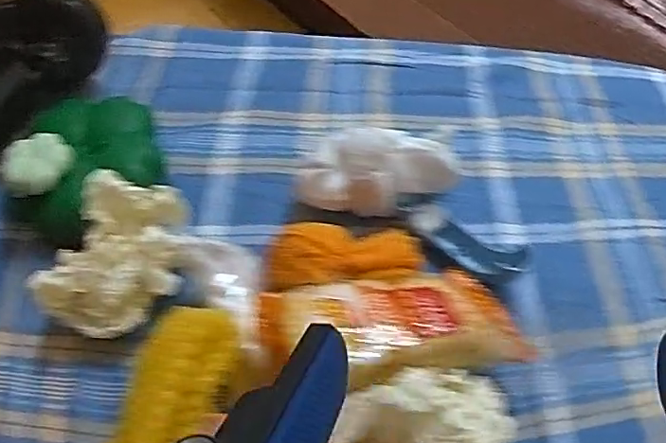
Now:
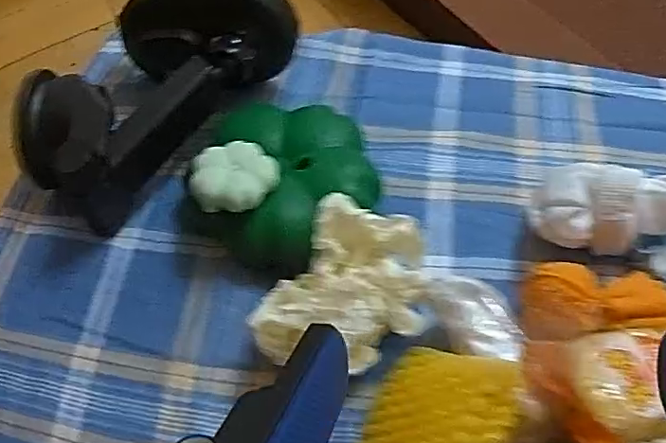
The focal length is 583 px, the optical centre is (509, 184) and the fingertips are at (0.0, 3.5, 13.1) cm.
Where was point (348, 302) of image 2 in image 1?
[112, 265]
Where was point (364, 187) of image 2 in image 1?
[146, 166]
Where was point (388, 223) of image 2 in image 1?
[149, 194]
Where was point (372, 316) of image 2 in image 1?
[132, 277]
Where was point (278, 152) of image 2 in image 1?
[78, 141]
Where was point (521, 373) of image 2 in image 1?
[250, 324]
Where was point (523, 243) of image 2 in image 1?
[292, 209]
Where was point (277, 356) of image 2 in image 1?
[63, 318]
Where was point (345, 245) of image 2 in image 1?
[114, 216]
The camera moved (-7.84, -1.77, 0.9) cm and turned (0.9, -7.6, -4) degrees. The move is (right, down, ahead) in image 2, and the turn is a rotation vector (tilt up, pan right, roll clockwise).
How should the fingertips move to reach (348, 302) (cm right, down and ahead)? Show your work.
Match in image 1: (112, 265)
Lens distortion: too large to triangulate
Estimated depth ≈ 20.7 cm
Right of the camera ≈ -6.0 cm
Down from the camera ≈ 4.4 cm
From the fingertips = (right, down, depth) - fingertips = (-6.0, 4.4, 20.7) - (0.0, 3.5, 13.1) = (-6.0, 0.9, 7.6) cm
Between the fingers? no
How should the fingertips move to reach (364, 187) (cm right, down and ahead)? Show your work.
Match in image 1: (146, 166)
Lens distortion: too large to triangulate
Estimated depth ≈ 26.0 cm
Right of the camera = (x - centre x) · depth / focal length = (364 - 509) · 26.0 / 583 = -6.5 cm
Down from the camera = (y - centre y) · depth / focal length = (187 - 184) · 26.0 / 583 = 0.1 cm
From the fingertips = (right, down, depth) - fingertips = (-6.5, 0.1, 26.0) - (0.0, 3.5, 13.1) = (-6.5, -3.4, 12.9) cm
Between the fingers? no
